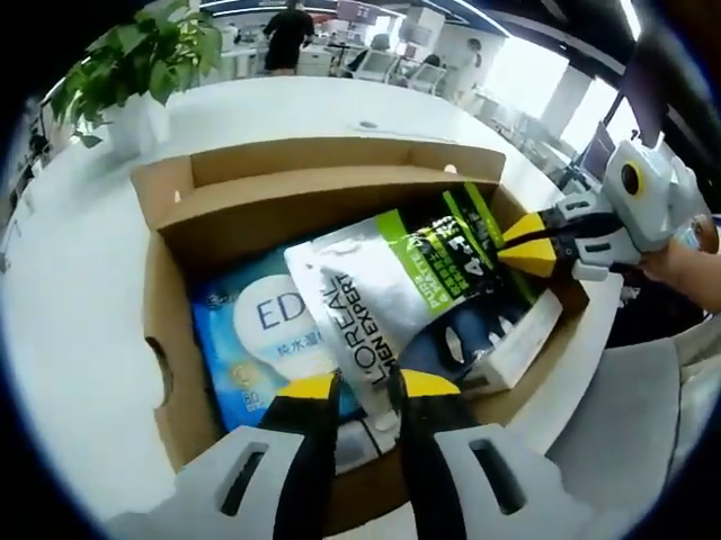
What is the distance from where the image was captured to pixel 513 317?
0.497 ft

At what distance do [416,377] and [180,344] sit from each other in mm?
115

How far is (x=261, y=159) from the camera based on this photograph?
22.4 cm

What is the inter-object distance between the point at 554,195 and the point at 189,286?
33.90 inches

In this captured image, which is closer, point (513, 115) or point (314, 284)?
point (314, 284)

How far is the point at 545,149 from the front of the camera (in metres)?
1.65

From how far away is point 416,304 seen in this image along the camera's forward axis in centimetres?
13.7

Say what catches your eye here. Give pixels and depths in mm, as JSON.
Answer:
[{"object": "blue packet", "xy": [243, 339], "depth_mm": 118}, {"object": "silver pouch", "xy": [372, 287], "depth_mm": 141}]

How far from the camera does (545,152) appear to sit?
166.0 centimetres

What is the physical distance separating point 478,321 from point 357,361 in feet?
0.27

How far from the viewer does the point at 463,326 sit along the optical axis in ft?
0.46

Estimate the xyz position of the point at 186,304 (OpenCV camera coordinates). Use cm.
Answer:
(-10.9, 2.1, 11.0)

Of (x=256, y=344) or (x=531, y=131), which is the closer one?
(x=256, y=344)

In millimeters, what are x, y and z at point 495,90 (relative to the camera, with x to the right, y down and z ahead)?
(2591, -3658, 3350)

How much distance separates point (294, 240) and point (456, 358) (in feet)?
0.42

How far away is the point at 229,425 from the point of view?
9.2 centimetres

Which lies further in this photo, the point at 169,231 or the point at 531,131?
the point at 531,131

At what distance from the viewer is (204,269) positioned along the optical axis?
0.407ft
